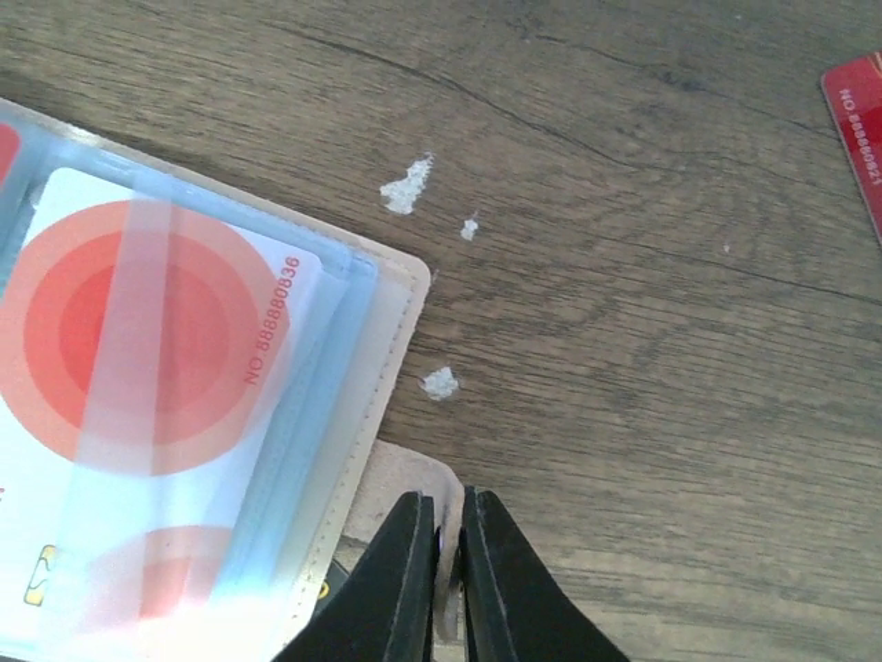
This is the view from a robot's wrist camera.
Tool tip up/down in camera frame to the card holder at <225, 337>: Up
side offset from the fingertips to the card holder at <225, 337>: 4 cm to the left
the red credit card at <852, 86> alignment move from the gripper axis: 11 cm to the right; 7 cm up
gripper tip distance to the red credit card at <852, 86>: 16 cm
